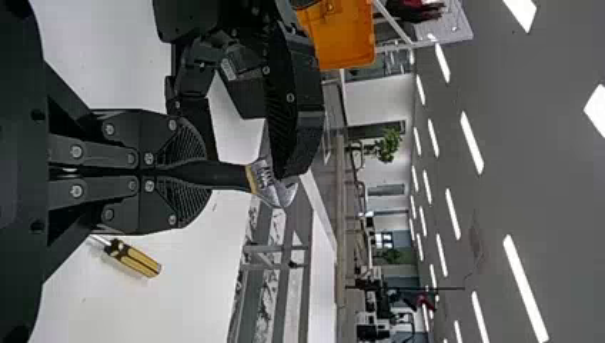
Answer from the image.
yellow-black screwdriver (x, y)	(136, 259)
